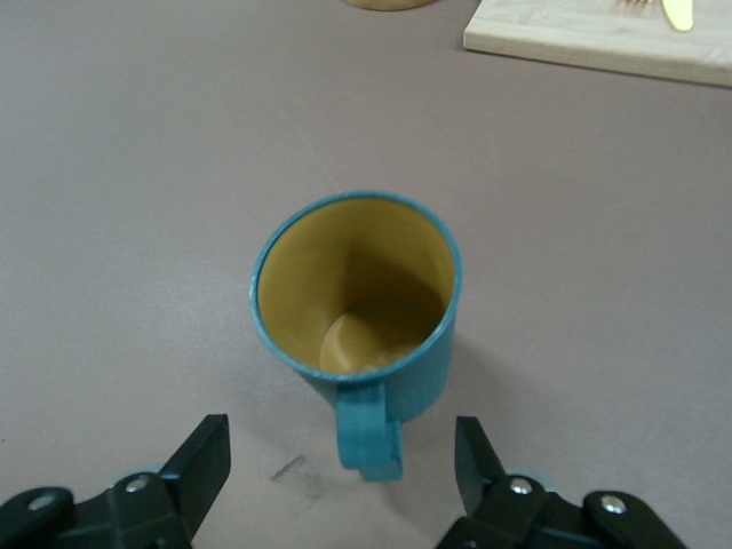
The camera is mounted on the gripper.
Along where the gripper points, the separation between its tips and the cup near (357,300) is 104mm.
In the plane perpendicular to the gripper's axis, the tool must move to align with the cup by 3mm right and 41mm up.
